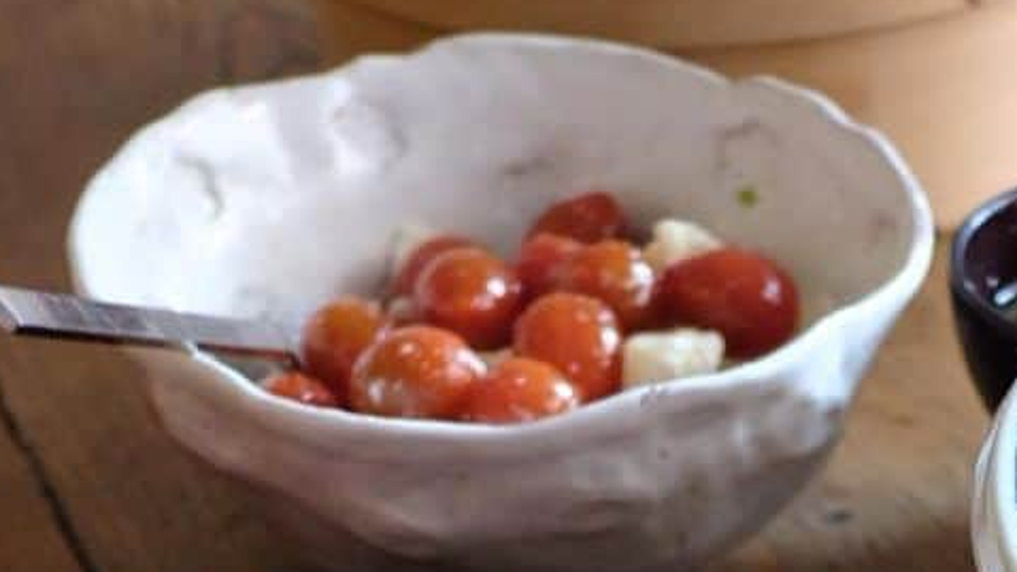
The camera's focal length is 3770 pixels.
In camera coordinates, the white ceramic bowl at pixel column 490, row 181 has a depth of 0.893 m.
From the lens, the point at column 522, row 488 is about 0.755 m away.
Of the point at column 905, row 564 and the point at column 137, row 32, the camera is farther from the point at column 137, row 32.
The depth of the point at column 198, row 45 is 1.121 m.
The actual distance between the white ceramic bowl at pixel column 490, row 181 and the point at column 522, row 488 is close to 0.162 m.
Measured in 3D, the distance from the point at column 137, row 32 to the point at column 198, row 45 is 0.023 m.
